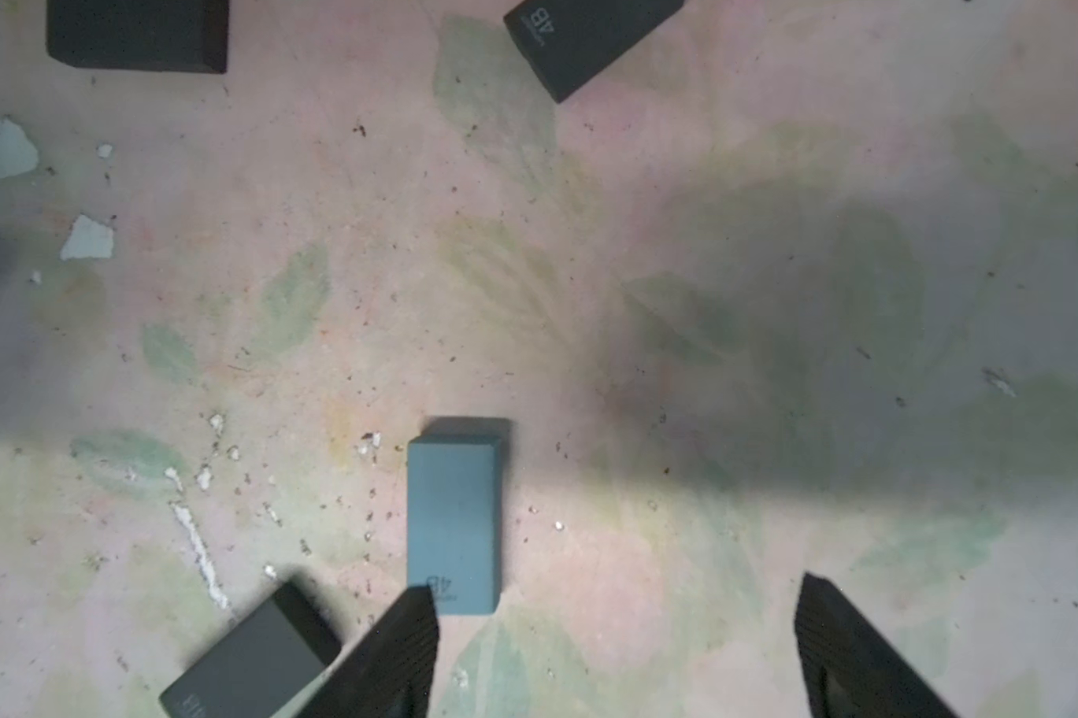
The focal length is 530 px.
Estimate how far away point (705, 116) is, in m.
0.153
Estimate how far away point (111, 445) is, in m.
0.158
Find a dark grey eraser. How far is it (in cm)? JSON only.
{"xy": [279, 649], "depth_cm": 15.0}
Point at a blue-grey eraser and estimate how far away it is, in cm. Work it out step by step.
Location: (452, 463)
Edges: (407, 525), (501, 525)
Size in the image = 501 - 407 = 94 px
Physical size ≈ 2.6 cm
Distance = focal length * physical size / size in the image = 530 * 2.6 / 94 = 14.7 cm
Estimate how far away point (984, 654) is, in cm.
15.3
